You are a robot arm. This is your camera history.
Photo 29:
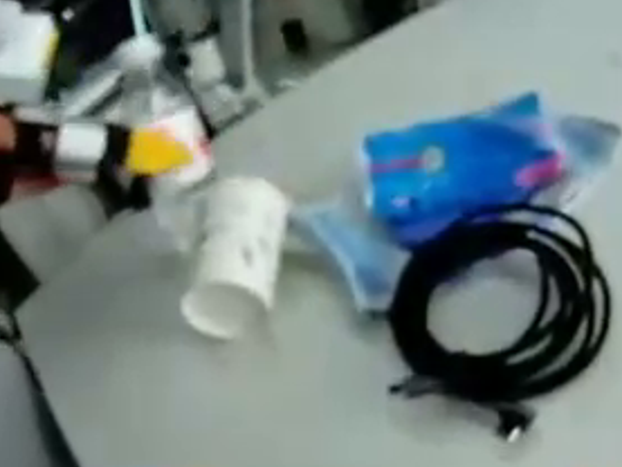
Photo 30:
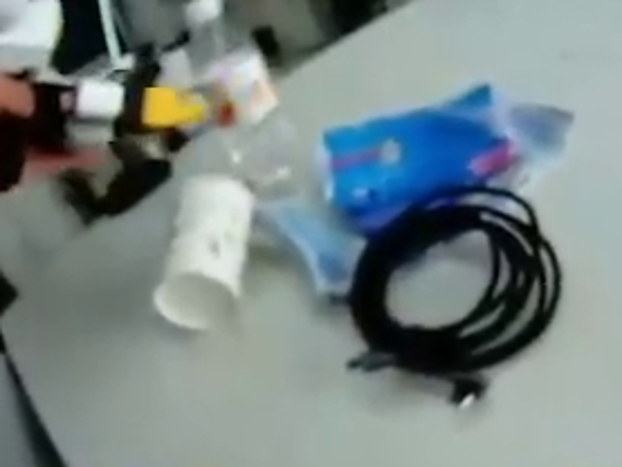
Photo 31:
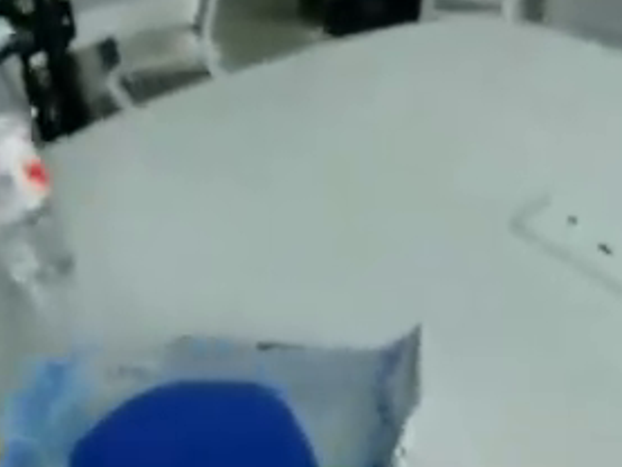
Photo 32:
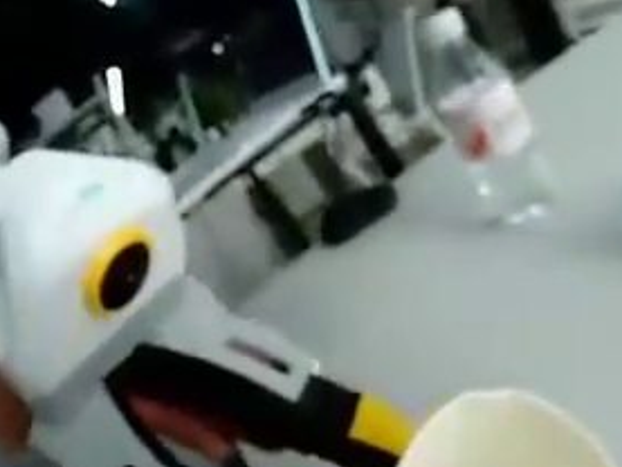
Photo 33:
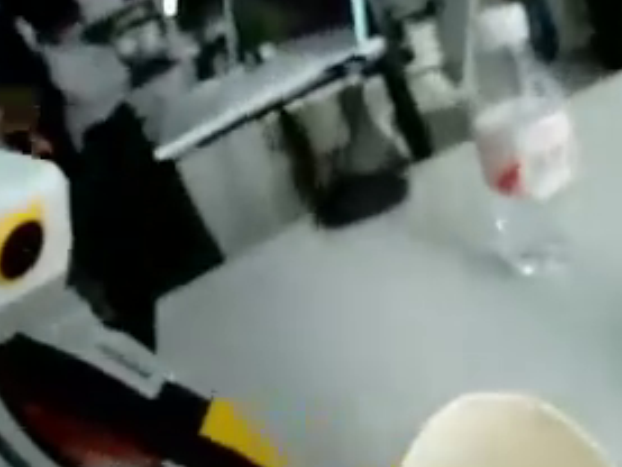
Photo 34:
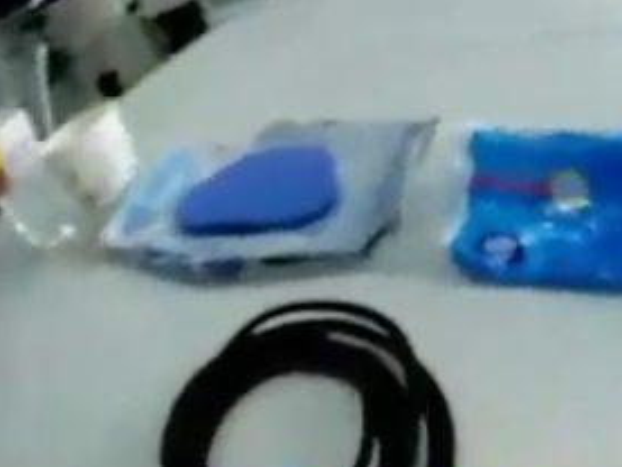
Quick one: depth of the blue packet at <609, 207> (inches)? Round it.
7 in
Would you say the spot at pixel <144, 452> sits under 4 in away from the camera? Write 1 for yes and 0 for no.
0
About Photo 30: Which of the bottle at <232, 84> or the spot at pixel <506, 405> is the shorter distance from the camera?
the spot at pixel <506, 405>
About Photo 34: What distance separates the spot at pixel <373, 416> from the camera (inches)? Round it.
6 in
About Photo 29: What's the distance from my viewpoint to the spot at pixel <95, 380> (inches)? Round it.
12 in
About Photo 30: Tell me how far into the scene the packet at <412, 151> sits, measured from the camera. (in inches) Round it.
13 in
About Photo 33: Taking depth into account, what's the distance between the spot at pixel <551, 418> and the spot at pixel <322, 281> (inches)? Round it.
11 in
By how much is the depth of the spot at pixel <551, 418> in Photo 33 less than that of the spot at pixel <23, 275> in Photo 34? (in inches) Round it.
10 in
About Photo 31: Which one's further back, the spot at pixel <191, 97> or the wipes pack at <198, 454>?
the spot at pixel <191, 97>
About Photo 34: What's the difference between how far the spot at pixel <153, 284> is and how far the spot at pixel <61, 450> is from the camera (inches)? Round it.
3 in
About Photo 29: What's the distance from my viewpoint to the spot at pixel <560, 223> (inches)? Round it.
10 in
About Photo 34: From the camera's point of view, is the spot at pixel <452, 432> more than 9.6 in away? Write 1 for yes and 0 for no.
0
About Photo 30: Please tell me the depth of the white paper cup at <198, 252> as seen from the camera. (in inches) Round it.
11 in
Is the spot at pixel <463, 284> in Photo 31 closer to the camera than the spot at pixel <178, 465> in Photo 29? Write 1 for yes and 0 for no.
0
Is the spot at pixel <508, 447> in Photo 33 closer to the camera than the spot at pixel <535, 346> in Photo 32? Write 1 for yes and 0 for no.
1
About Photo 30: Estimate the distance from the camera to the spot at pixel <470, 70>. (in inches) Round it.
19 in
